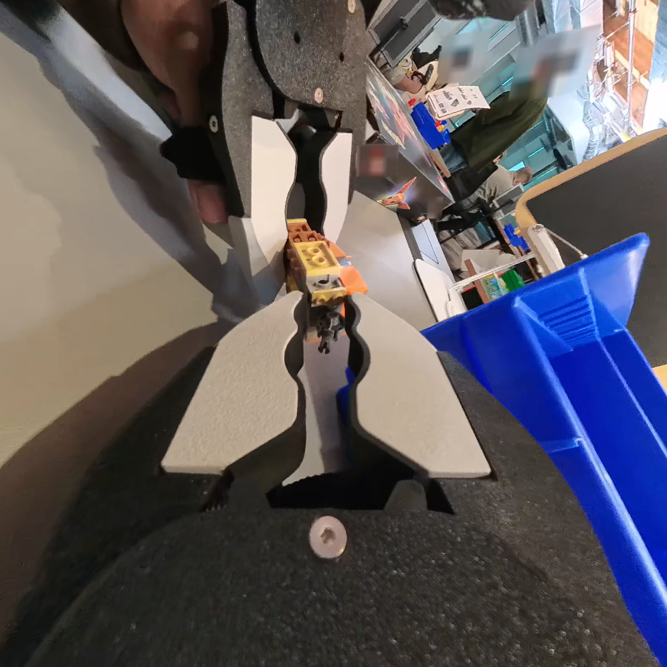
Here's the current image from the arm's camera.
Checking: how far is pixel [437, 316] from my camera right now? Tell me briefly.
=> From the viewpoint of this photo, pixel [437, 316] is 18.0in away.
Tell which is farther away: pixel [408, 393] or pixel [131, 164]. Use a full sentence.
=> As for pixel [408, 393] and pixel [131, 164], the farther away is pixel [131, 164].
Please determine whether pixel [310, 222] is closer to the camera than pixel [45, 457].
=> no
Depth to pixel [295, 38], please. Tell me briefly.
=> The depth at pixel [295, 38] is 4.8in.
How far is pixel [393, 62] from where the picture was taken? Tell me briefly.
=> The z-distance from the camera to pixel [393, 62] is 64.4in.
Please determine how far apart pixel [295, 38] and pixel [310, 222] are. Tell me briefly.
=> From pixel [295, 38] to pixel [310, 222] it is 3.3in.
